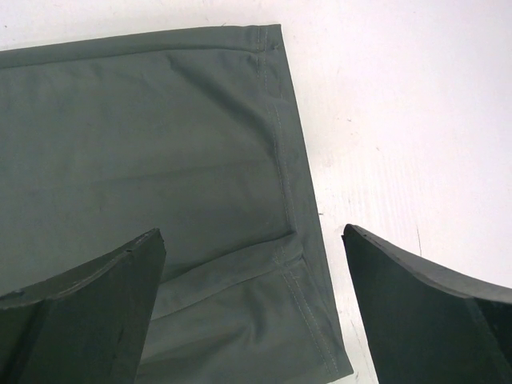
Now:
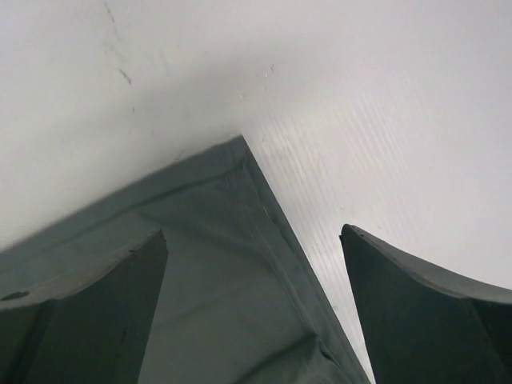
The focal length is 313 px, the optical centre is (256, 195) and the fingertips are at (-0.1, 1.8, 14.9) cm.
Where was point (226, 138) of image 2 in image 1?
[266, 22]
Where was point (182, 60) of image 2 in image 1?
out of view
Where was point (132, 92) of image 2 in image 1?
out of view
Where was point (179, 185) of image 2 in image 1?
[213, 45]
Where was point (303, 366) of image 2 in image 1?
[275, 257]
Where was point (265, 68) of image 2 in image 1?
out of view
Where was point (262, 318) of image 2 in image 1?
[249, 198]
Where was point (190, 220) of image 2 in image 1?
[213, 79]
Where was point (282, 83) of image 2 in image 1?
out of view
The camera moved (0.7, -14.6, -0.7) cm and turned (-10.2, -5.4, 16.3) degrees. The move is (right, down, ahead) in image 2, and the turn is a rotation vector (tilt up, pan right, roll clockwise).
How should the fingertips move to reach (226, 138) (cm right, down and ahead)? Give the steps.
Match in image 1: (266, 22)
Lens distortion: small
Corrected for the turn = (266, 22) rotated by (10.2, 5.4, -16.3) degrees = (235, -58)
Disparity in y = -58 - 138 = -196 px
Pixels from centre = -58 - 195 = -253 px
Depth = (focal length * move down - pixels from centre * move ahead) / disparity = (313 * (-14.6) - (-253) * (-0.7)) / (-196) = (-4569.8 - 177.1) / (-196) = -4746.9 / (-196) = 24.2 cm
Right of the camera = (x - centre x) * depth / focal length = (226 - 256) * 24.2 / 313 = -2.3 cm
Down from the camera = (y - centre y) * depth / focal length = (138 - 195) * 24.2 / 313 = -4.4 cm
From the fingertips = (right, down, depth) - fingertips = (-2.3, -4.4, 24.2) - (-0.1, 1.8, 14.9) = (-2.2, -6.2, 9.3) cm
Would the fingertips close on that exact spot? no
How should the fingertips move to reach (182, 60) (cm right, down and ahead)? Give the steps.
Match in image 1: out of view, so can't triangulate
Depth: about 23.4 cm
Right of the camera = (x - centre x) * depth / focal length = (182 - 256) * 23.4 / 313 = -5.5 cm
Down from the camera = (y - centre y) * depth / focal length = (60 - 195) * 23.4 / 313 = -10.1 cm
From the fingertips = (right, down, depth) - fingertips = (-5.5, -10.1, 23.4) - (-0.1, 1.8, 14.9) = (-5.4, -11.9, 8.5) cm
Would the fingertips close on that exact spot? no
